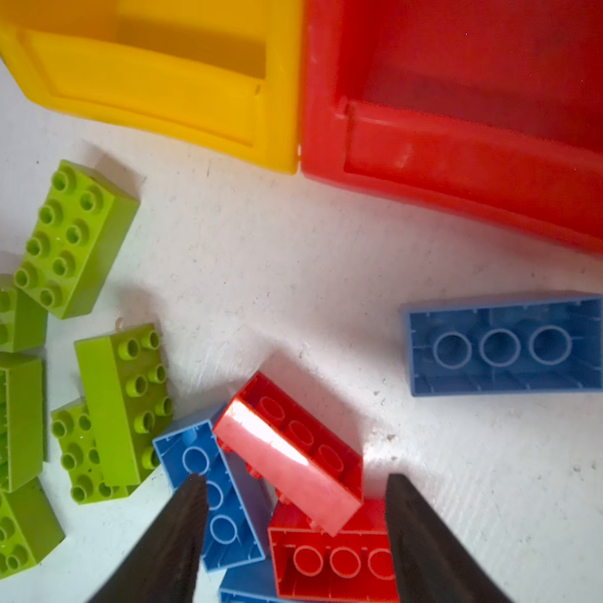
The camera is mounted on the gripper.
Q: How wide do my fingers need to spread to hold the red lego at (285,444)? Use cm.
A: 3.4 cm
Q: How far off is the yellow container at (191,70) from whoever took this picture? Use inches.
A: 4.4 in
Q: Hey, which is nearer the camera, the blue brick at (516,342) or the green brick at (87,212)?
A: The blue brick
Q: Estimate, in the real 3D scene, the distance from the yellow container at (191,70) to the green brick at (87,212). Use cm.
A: 7.9 cm
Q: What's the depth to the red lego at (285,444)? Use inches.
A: 5.4 in
